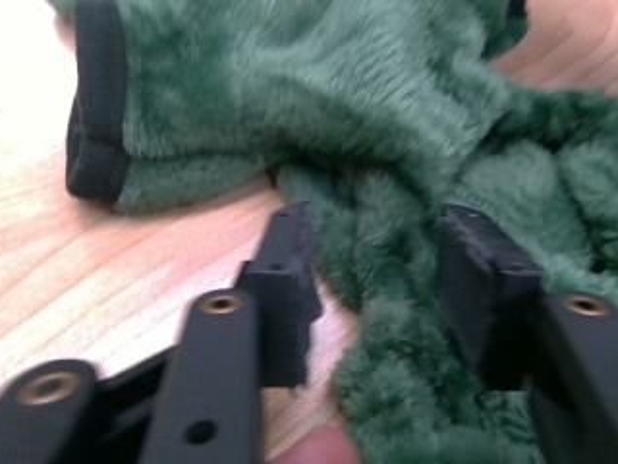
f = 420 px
- Distance between the spot at pixel [10, 321] and the black cuff at [97, 105] please
Tell me briefly.
- Around 5.6 centimeters, point to point.
- Estimate the distance between the camera and the black cuff at [97, 105]. Tell me briefly.
- Estimated at 11.2 centimeters.
- Measure the straight-line distance from the green fleece at [387, 242] to the spot at pixel [99, 263]. Tell me briefly.
- approx 7.3 centimeters
- Check whether the distance from the camera to the spot at pixel [342, 393] is below 16 centimeters. (Y/N)
- Y.
- The spot at pixel [280, 432] from the spot at pixel [145, 308], distance? Tell me briefly.
- The distance is about 4.4 centimeters.
